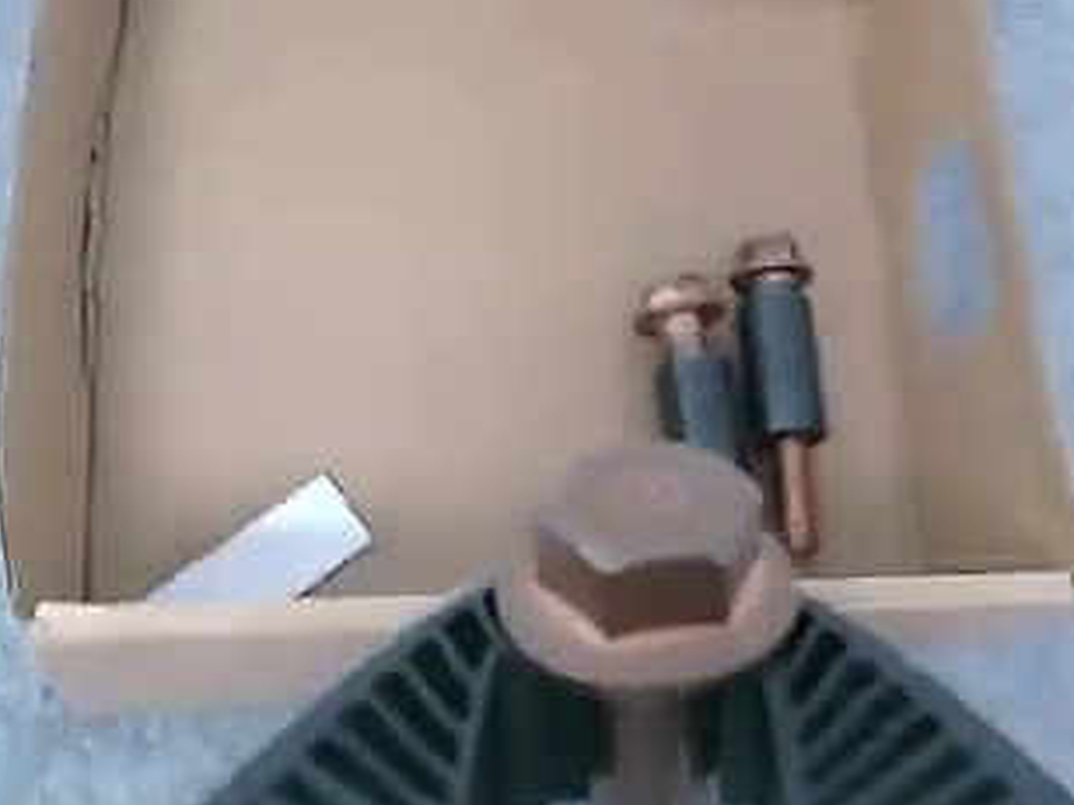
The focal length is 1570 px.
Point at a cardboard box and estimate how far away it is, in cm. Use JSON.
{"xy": [428, 47], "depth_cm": 39.0}
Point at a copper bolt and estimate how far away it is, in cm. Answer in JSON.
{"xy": [652, 589], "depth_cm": 10.5}
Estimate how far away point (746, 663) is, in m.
0.107
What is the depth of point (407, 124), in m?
0.380
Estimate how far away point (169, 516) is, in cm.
32.8
